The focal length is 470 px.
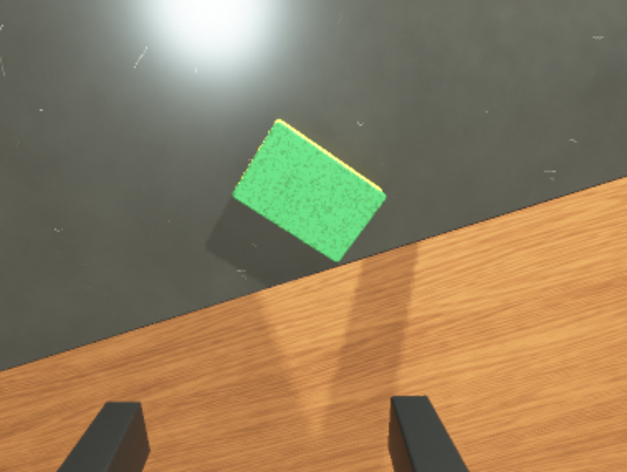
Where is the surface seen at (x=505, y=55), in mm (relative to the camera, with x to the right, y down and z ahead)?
(127, -119, 342)

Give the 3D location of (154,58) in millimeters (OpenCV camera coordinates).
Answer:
(-111, -119, 328)

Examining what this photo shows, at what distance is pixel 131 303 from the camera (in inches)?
14.91

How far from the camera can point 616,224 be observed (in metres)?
1.400

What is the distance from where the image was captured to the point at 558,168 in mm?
366

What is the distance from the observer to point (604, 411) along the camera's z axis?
1.593 m

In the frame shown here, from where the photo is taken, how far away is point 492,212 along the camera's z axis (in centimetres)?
37.3

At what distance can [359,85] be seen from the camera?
1.120ft

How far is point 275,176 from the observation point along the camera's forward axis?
1.077ft

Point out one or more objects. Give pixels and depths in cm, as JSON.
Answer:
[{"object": "sponge", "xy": [308, 192], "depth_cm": 33.3}]

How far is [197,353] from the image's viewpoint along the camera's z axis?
1.452 meters
